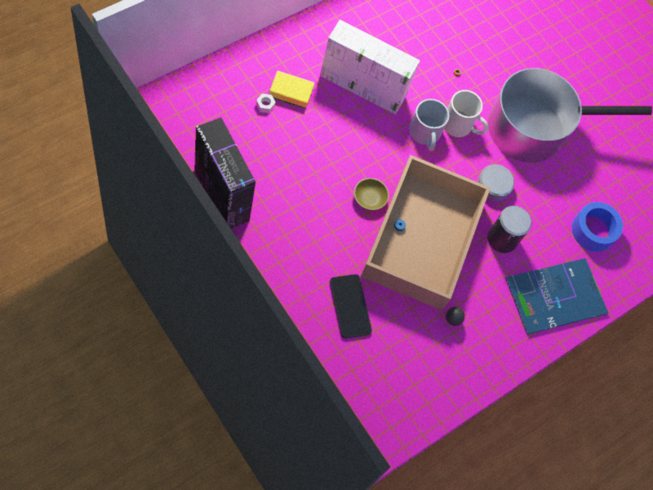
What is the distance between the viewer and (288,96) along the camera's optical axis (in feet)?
7.821

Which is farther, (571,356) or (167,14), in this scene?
(571,356)

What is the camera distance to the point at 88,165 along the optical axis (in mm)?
3163

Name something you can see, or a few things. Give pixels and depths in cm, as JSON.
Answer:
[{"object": "mug", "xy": [464, 114], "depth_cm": 246.2}, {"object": "book", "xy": [556, 296], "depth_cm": 229.3}]

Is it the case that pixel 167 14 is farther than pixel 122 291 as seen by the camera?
No

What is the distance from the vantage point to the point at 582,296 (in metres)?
2.302

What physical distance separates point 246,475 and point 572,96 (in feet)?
4.523

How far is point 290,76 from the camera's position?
240.6cm

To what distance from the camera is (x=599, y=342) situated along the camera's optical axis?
3.161 m

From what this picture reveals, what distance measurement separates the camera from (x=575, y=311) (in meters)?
2.285

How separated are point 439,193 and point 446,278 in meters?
0.218

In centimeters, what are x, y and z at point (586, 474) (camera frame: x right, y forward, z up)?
(77.8, 298.4, -68.5)

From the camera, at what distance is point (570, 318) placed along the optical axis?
2276 mm

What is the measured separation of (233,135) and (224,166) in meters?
0.275

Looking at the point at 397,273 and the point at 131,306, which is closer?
the point at 397,273

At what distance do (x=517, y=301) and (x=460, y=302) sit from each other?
130mm

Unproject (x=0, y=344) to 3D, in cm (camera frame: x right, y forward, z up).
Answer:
(-94.8, 289.9, -28.8)

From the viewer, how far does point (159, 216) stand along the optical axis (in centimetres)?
224.7
